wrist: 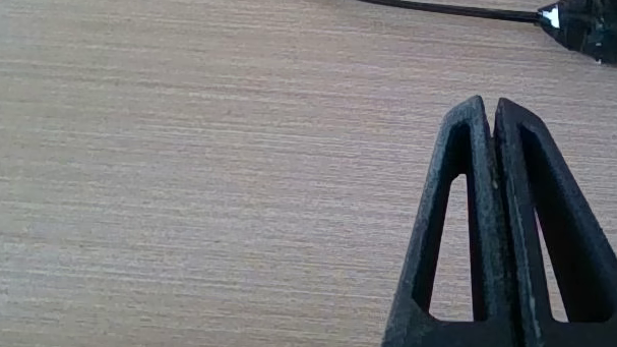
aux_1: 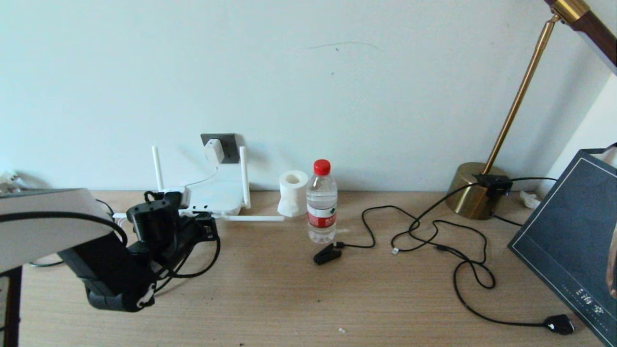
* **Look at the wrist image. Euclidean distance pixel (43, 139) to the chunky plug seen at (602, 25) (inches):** 8.8
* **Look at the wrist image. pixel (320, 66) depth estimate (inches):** 10.8
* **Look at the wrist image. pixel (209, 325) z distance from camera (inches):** 9.1
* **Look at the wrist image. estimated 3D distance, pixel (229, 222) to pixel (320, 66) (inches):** 3.0
